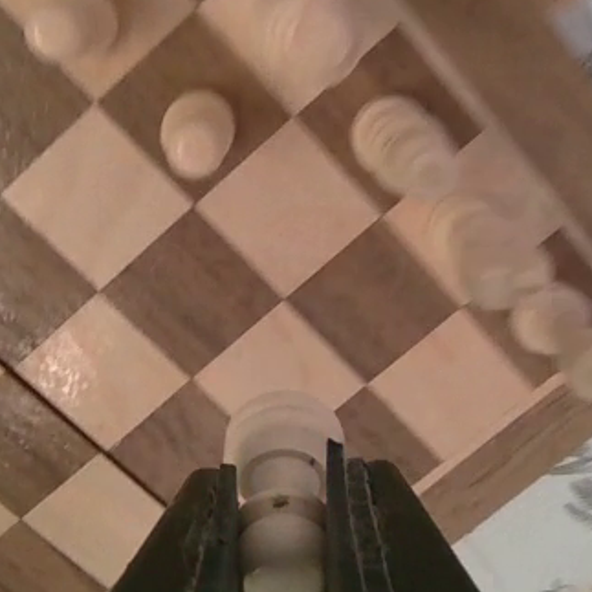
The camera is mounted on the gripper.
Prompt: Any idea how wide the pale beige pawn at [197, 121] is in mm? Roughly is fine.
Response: 15 mm

